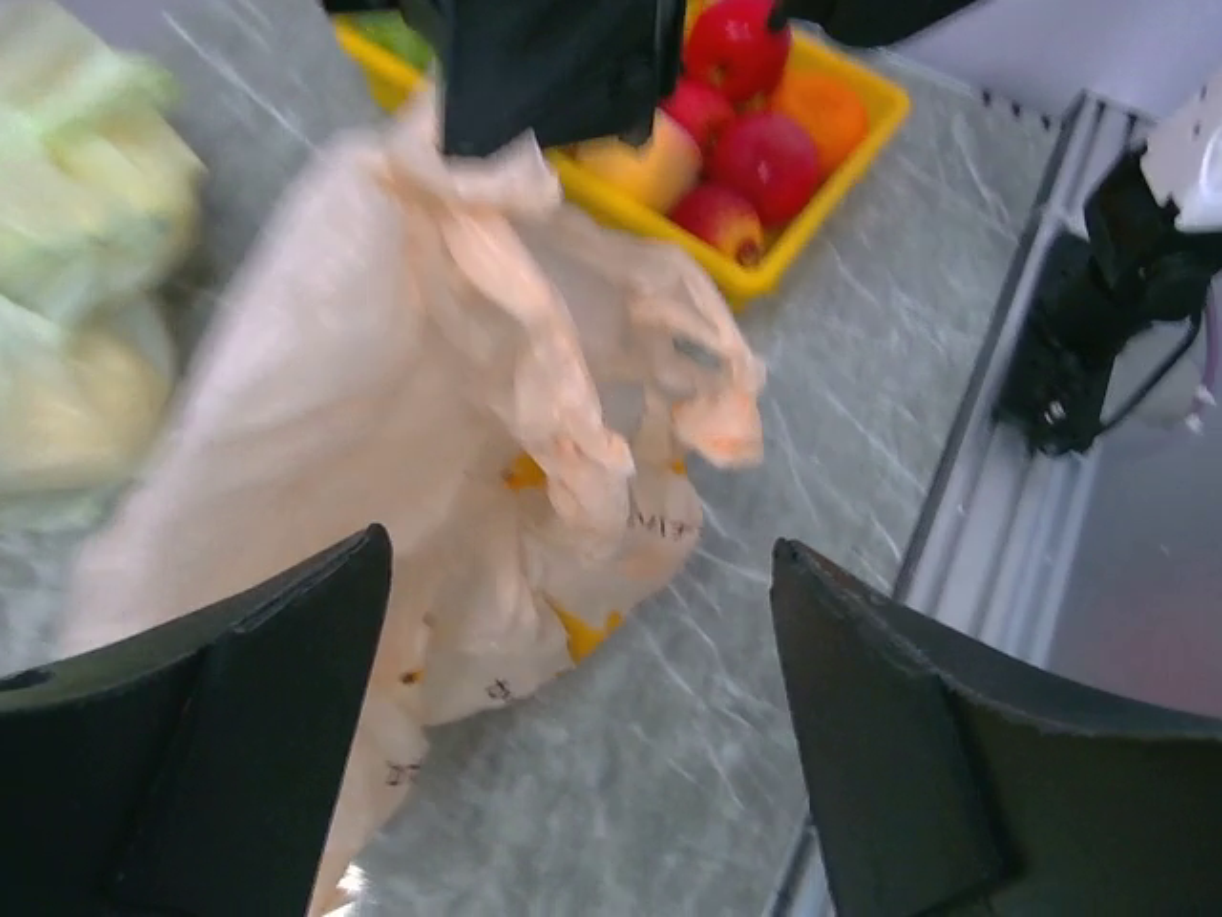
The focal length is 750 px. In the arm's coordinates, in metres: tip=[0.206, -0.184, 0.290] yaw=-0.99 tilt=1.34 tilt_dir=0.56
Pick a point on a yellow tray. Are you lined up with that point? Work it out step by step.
Yellow tray: pixel (802, 237)
Where the gripper would land if lowered straight down: (547, 726)
Offset right in the image ≈ 0.151 m
Offset up in the image ≈ 0.304 m
Image right, in the arm's axes = (cos(yaw), sin(yaw)) = (cos(-0.99), sin(-0.99)) = (0.549, -0.836)
Image up, in the arm's axes = (-sin(yaw), cos(yaw)) = (0.836, 0.549)
Move = offset right · image right + offset up · image up = 0.151 · (0.549, -0.836) + 0.304 · (0.836, 0.549) = (0.337, 0.041) m
New position = tip + move = (0.206, -0.184) + (0.337, 0.041) = (0.543, -0.143) m
Length of the move = √(0.337² + 0.041²) = 0.339 m
Lined up (within 0.02 m)? 0.339 ≥ 0.02, so no
